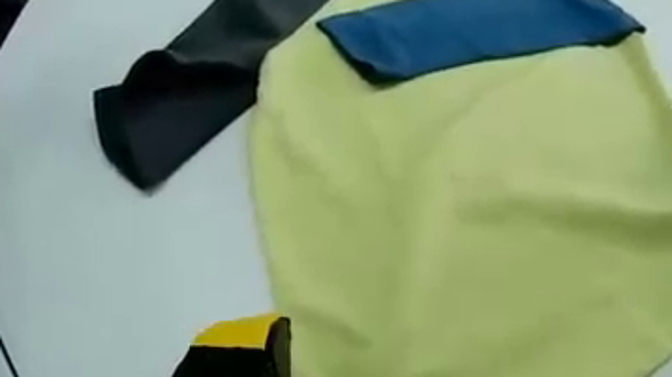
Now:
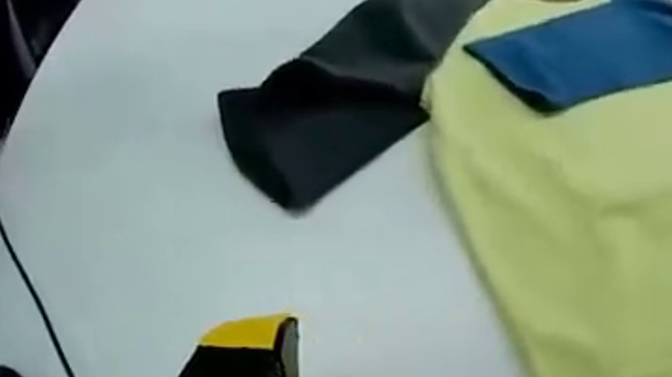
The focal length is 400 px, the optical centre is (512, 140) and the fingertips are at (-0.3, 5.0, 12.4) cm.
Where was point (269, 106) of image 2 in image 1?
[133, 96]
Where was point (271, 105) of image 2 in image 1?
[135, 96]
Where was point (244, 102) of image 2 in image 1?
[112, 97]
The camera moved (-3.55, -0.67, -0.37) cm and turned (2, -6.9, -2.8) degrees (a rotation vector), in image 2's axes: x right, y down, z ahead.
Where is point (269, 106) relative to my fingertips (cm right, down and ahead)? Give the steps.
Same point in image 1: (133, 96)
Lens distortion: too large to triangulate
Estimated depth ~ 20.8 cm
Right of the camera ~ -14.7 cm
Down from the camera ~ -2.1 cm
From the fingertips = (right, down, depth) - fingertips = (-14.7, -2.1, 20.8) - (-0.3, 5.0, 12.4) = (-14.4, -7.1, 8.4) cm
Between the fingers? no
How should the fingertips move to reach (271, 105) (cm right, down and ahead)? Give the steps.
Same point in image 1: (135, 96)
Lens distortion: too large to triangulate
Estimated depth ~ 20.8 cm
Right of the camera ~ -14.5 cm
Down from the camera ~ -2.1 cm
From the fingertips = (right, down, depth) - fingertips = (-14.5, -2.1, 20.8) - (-0.3, 5.0, 12.4) = (-14.2, -7.1, 8.4) cm
Between the fingers? no
